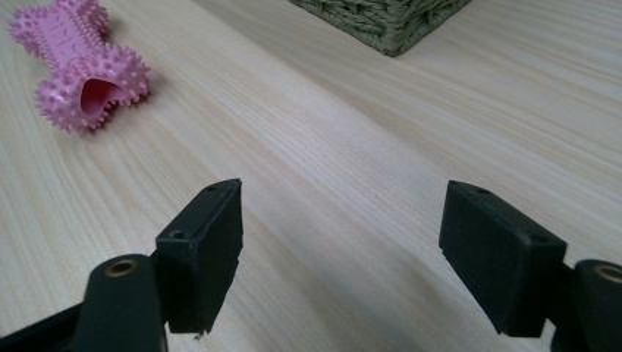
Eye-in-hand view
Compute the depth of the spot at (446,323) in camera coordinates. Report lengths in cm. 11.0 centimetres
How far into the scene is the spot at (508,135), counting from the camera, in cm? 14.2 centimetres
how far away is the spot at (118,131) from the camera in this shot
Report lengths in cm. 18.1 centimetres
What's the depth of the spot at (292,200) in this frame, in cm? 14.3 centimetres
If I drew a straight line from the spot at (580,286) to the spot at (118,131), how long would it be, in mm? 206 millimetres
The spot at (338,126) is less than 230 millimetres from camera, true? Yes
